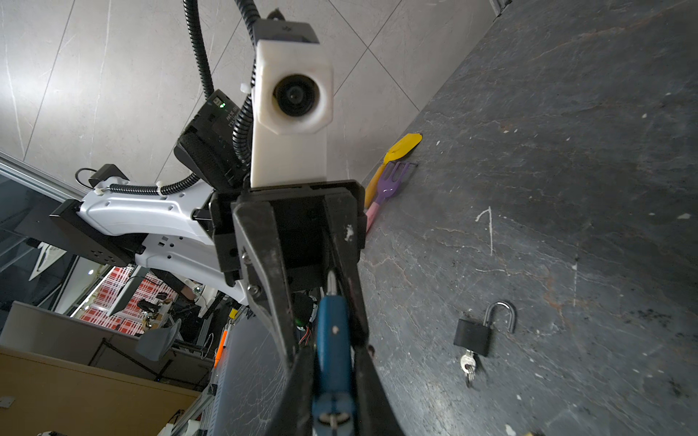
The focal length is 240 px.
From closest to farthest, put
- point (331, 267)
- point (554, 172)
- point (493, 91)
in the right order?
point (331, 267), point (554, 172), point (493, 91)

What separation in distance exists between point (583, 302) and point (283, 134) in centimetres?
28.9

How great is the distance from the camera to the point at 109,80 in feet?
1.789

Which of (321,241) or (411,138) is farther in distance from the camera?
(411,138)

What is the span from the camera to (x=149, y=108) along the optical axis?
0.582 metres

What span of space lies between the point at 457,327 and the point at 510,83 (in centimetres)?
39.3

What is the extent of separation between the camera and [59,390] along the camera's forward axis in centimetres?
172.8

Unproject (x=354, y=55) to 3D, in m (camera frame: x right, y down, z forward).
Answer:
(0.052, -0.377, 0.603)

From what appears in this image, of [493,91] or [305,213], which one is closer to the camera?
[305,213]

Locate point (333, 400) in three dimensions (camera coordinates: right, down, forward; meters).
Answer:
(0.000, 0.051, 0.072)

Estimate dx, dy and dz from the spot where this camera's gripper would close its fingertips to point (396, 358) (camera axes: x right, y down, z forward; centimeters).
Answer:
(8.7, 12.9, 23.9)

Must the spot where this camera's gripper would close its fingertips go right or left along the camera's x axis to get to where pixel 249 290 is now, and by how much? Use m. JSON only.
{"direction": "left", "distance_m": 0.047}

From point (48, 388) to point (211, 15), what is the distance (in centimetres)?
258.9

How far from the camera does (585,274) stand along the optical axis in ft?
0.742

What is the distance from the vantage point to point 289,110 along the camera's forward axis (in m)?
0.121

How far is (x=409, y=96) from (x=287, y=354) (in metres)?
0.715

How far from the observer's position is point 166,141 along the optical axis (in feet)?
2.032

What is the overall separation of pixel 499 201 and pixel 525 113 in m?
0.145

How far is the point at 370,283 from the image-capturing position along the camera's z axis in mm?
444

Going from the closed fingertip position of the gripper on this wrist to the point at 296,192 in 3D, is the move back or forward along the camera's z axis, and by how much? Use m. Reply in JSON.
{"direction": "forward", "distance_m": 0.057}

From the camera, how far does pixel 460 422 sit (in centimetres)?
24.5

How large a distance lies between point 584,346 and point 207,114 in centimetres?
35.5

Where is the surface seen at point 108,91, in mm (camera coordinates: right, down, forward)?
(-510, -271, 554)

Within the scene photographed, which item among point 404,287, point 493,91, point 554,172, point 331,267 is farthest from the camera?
point 493,91

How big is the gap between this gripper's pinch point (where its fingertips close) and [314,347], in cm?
0.8

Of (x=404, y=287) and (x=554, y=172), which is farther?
(x=404, y=287)

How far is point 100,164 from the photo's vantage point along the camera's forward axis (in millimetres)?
619
